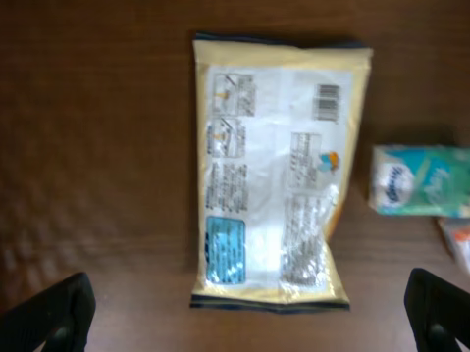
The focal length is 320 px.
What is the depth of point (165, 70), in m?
0.260
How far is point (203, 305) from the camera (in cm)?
27.6
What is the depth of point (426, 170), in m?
0.238
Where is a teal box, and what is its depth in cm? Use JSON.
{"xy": [424, 176], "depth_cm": 23.8}
